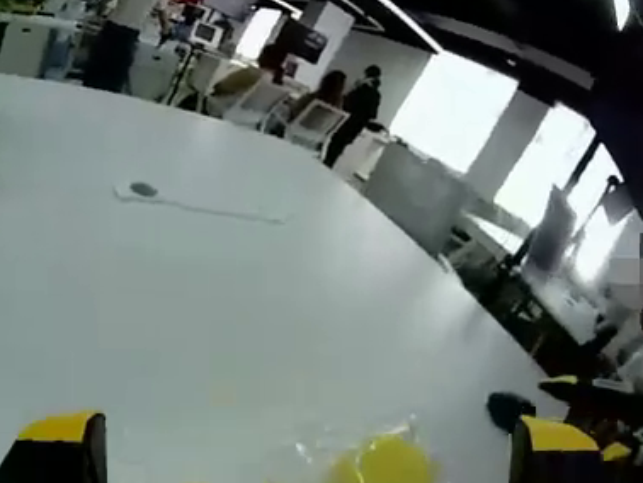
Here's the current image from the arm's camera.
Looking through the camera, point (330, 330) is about 42 centimetres away.
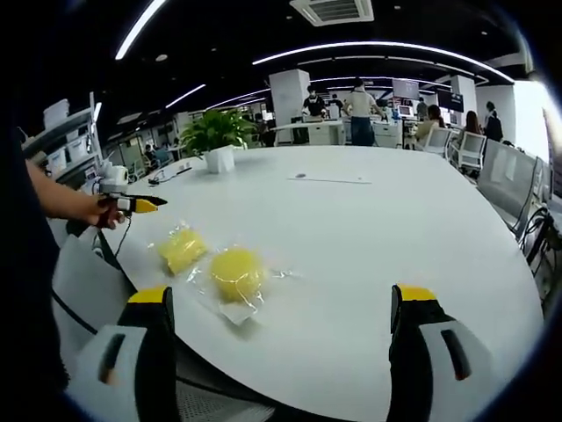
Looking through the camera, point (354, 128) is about 248 centimetres away.
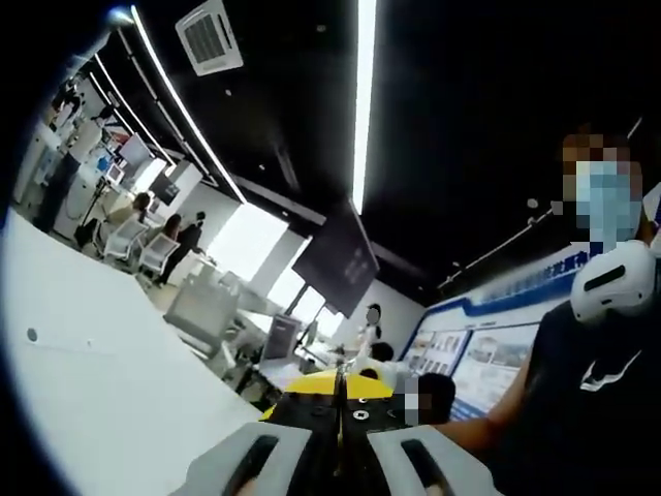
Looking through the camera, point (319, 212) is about 426 centimetres away.
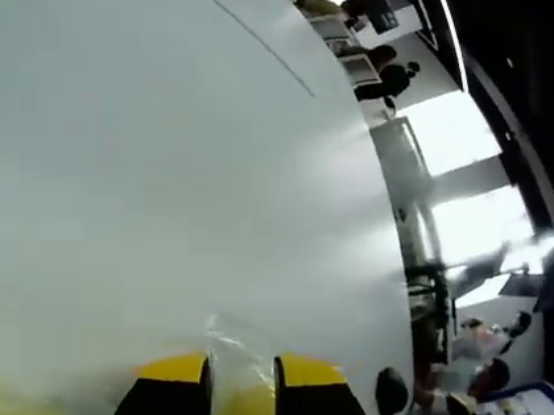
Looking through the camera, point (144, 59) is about 15 centimetres away.
